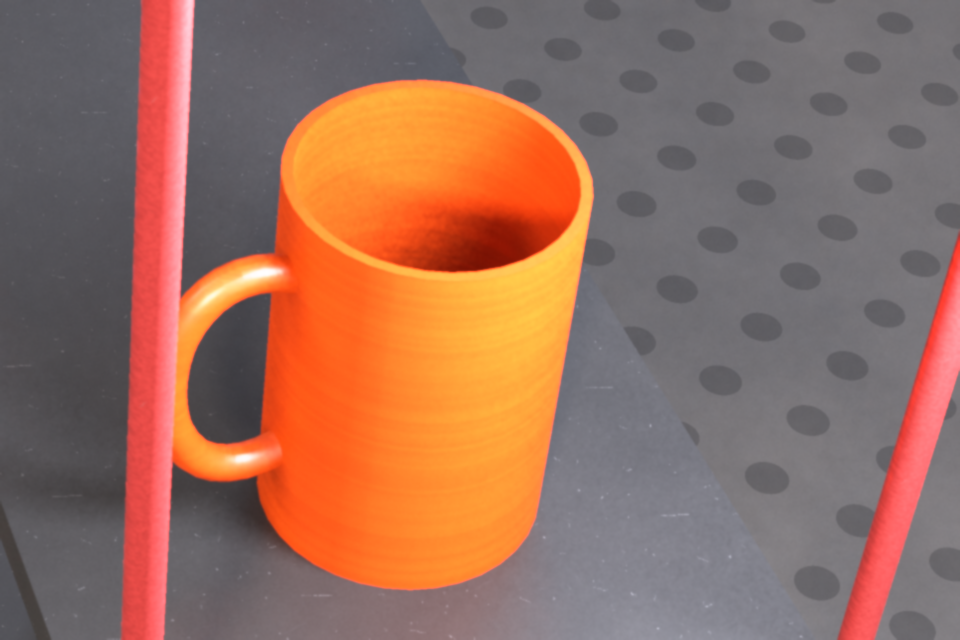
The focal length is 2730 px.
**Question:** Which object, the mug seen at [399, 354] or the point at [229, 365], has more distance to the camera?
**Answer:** The point at [229, 365].

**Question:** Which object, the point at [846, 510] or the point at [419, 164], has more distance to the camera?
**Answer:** The point at [846, 510].

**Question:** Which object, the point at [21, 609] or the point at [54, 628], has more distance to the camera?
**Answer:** The point at [21, 609].

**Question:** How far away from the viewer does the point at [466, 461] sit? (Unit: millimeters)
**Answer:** About 711mm from the camera.

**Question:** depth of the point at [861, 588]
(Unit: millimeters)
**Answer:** 703mm from the camera.

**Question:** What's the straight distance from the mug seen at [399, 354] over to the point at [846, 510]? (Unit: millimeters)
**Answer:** They're about 546mm apart.

